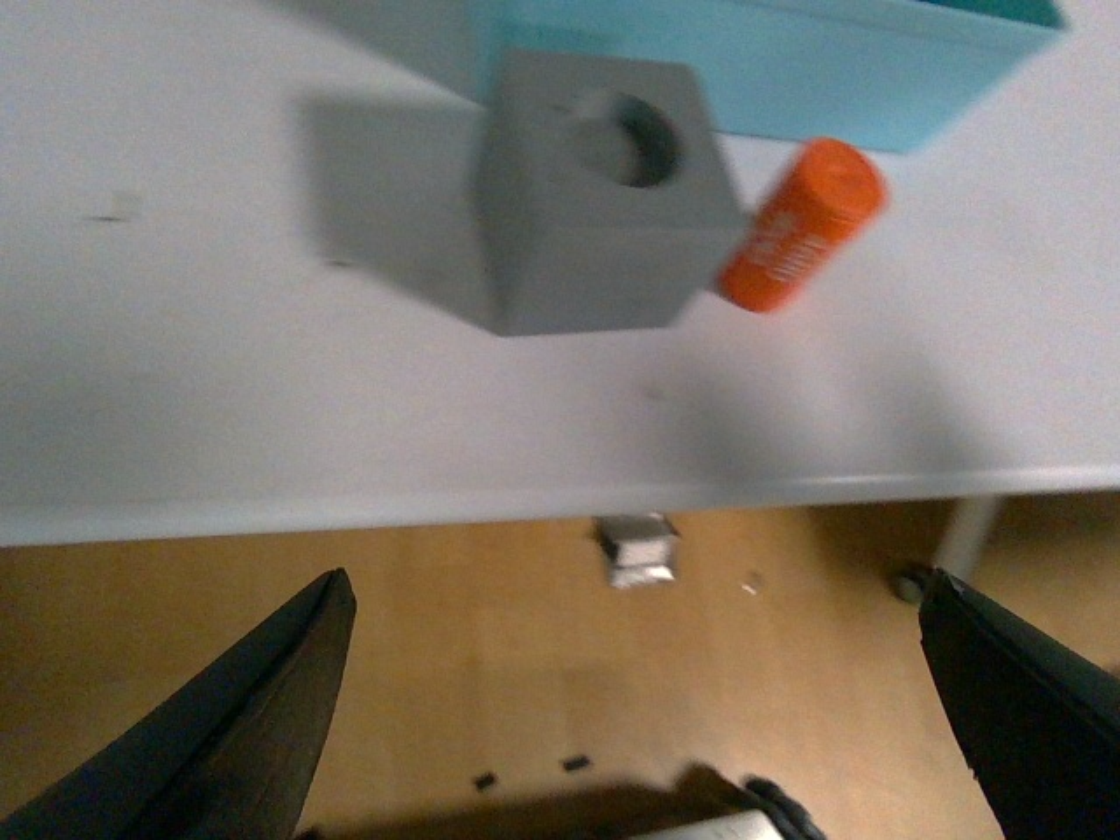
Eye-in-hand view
If the wrist camera were rolled a half turn about its viewing axis before the shot, which side of the round-recessed cube at (595, 212) would the cylinder at (800, 226) appear on, right or left?
left
In Hebrew reading order, which of the round-recessed cube at (595, 212) or the cylinder at (800, 226) would be read first?
the cylinder
